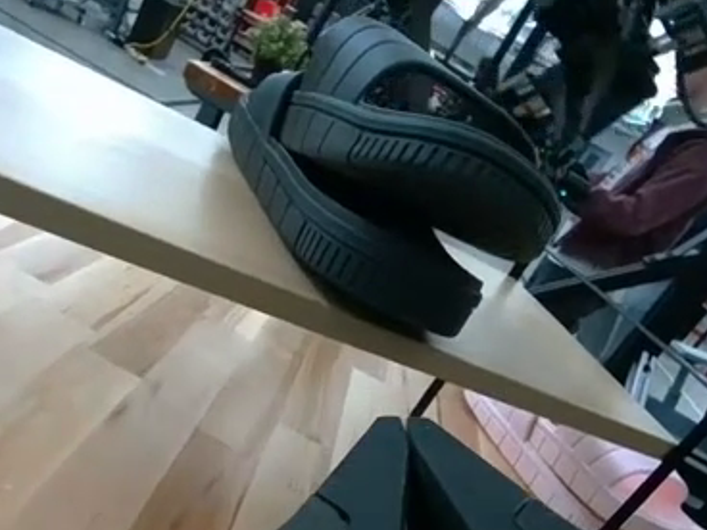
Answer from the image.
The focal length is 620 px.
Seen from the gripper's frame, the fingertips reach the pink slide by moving 168 mm to the right, 214 mm down and 336 mm forward.
